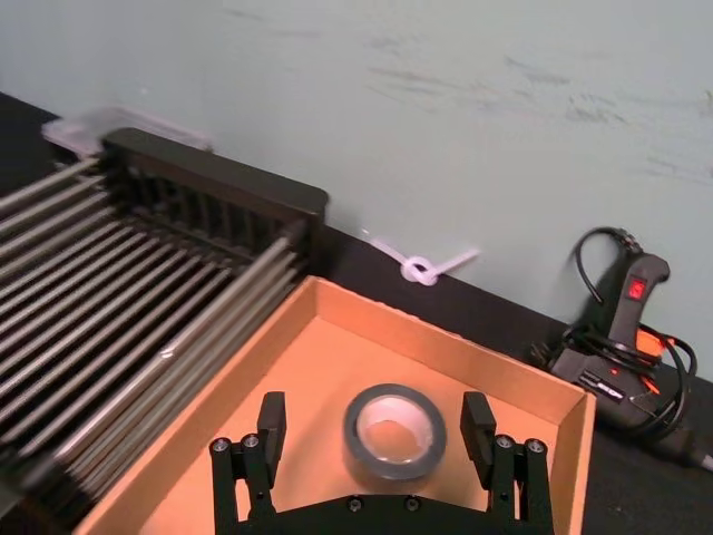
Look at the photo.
What's the distance to the surface at (531, 133) from the camera position? Measure in meters.
0.285 m
In this picture, how far from the camera is the surface at (451, 104)? Measure in meters.
0.304 m
I need to know which of the surface at (508, 184) and the surface at (514, 77) is farther from the camera.
the surface at (508, 184)
How far into the scene is the silver tape at (396, 430), counting from the camera? Measure in meters.
0.276 m
